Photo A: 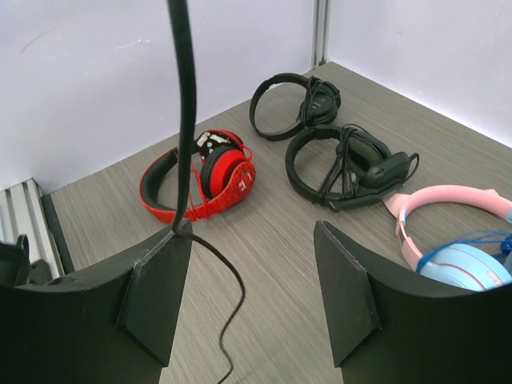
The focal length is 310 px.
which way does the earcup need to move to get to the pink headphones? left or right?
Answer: right
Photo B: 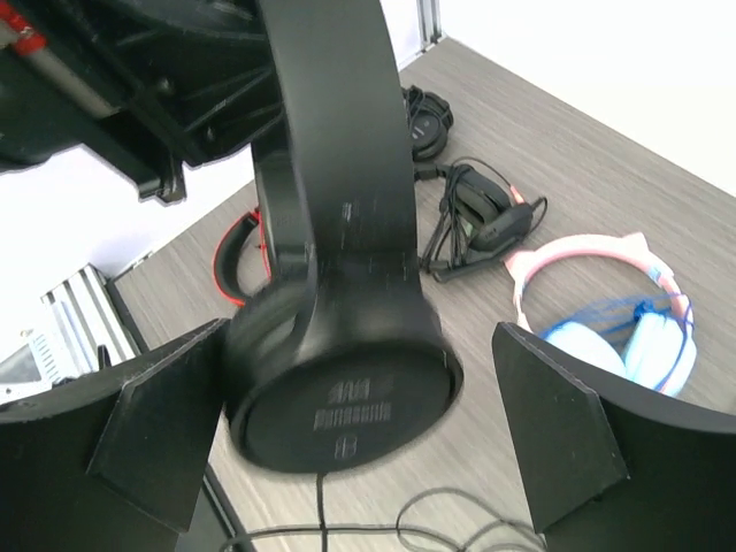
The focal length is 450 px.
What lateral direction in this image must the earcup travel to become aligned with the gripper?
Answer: left
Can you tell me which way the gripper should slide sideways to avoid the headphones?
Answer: left
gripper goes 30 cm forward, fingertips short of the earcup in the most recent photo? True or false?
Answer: False
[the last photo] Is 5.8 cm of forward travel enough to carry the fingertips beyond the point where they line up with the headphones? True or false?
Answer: False
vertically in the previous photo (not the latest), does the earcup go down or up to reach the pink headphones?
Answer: down
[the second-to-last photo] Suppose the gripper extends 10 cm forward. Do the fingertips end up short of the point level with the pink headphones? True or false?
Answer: False
